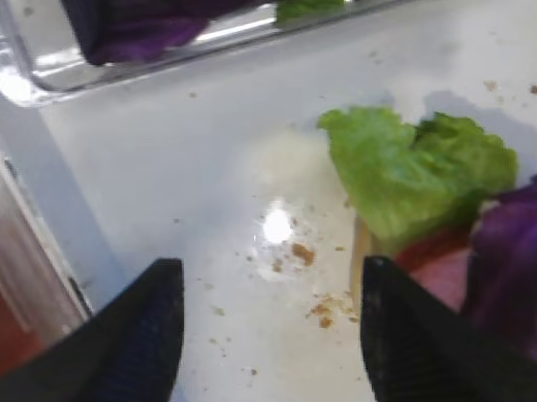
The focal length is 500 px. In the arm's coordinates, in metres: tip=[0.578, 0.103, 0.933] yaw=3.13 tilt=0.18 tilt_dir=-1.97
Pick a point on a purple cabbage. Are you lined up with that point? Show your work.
Purple cabbage: at (533, 263)
Spot straight below the gripper: (254, 199)
Offset right in the image ≈ 0.084 m
Offset up in the image ≈ -0.007 m
Image right, in the arm's axes = (cos(yaw), sin(yaw)) = (cos(3.13), sin(3.13)) = (-1.000, 0.012)
Image up, in the arm's axes = (-sin(yaw), cos(yaw)) = (-0.012, -1.000)
Move = offset right × image right + offset up × image up = 0.084 × (-1.000, 0.012) + (-0.007) × (-0.012, -1.000) = (-0.084, 0.008) m
Target = tip + move = (0.578, 0.103) + (-0.084, 0.008) = (0.494, 0.111) m
Distance to move = √((-0.084)² + 0.008²) = 0.084 m
Lined up (within 0.02 m)? 0.084 ≥ 0.02, so no
